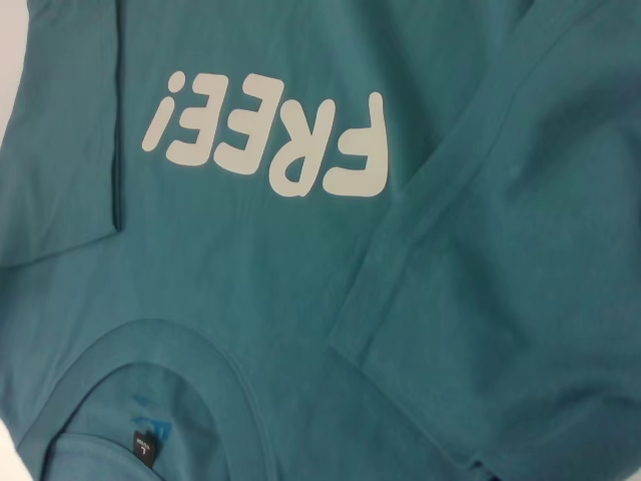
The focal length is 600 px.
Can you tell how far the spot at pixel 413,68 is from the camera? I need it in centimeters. Approx. 27.6 cm.
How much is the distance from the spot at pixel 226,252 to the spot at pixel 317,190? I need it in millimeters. Approx. 62 mm.
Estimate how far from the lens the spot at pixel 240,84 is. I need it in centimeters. Approx. 33.6 cm.
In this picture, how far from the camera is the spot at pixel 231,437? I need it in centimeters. Approx. 28.8 cm.
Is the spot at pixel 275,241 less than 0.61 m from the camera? Yes.
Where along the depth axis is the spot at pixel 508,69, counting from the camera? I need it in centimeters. Approx. 24.8 cm.
